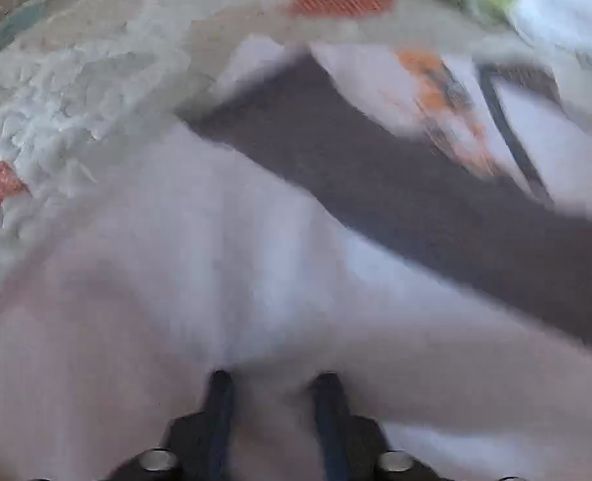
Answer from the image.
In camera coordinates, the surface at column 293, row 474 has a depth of 10cm.
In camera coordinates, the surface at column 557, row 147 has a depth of 19cm.
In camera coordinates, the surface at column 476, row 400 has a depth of 11cm.
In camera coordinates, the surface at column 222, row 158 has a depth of 18cm.
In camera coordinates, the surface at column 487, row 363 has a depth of 12cm.
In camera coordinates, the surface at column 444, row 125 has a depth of 20cm.
